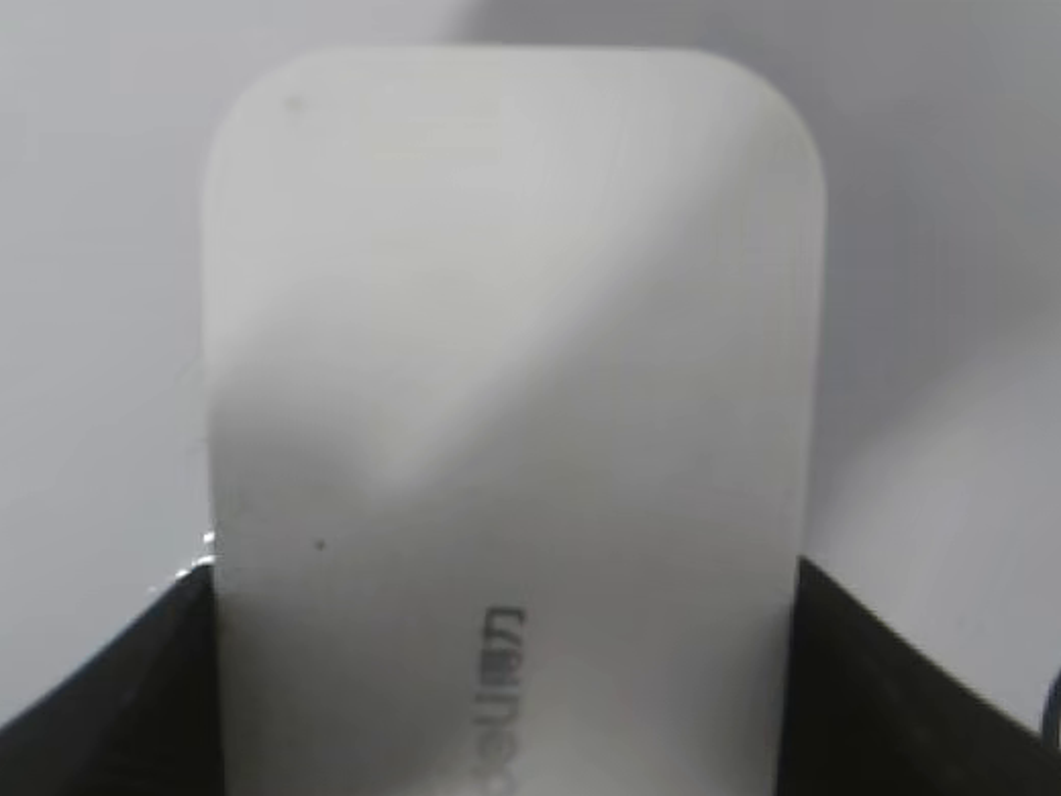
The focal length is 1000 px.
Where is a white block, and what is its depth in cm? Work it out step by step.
Location: (507, 474)
Edge pixels: (213, 494), (802, 494)
Apparent size = 802 - 213 = 589 px
Physical size ≈ 6.1 cm
Distance from the camera = focal length × physical size / apparent size = 1000 × 6.1 / 589 = 10.4 cm
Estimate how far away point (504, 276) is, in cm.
10.0
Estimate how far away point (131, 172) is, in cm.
17.8
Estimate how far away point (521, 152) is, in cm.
9.8
